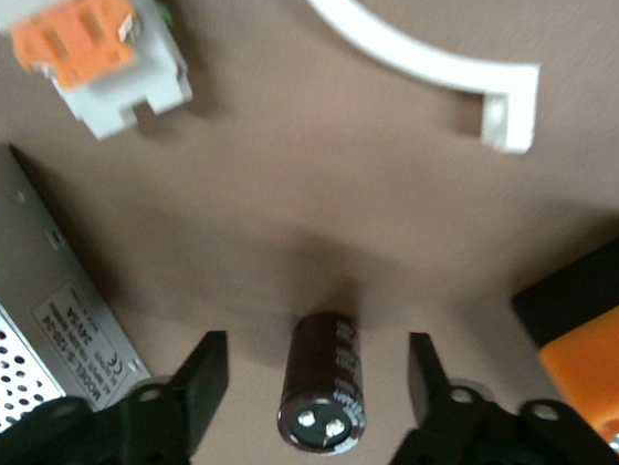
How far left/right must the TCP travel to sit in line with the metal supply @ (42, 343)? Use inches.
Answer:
left: 3.5 inches
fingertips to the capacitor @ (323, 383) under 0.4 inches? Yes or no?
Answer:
no
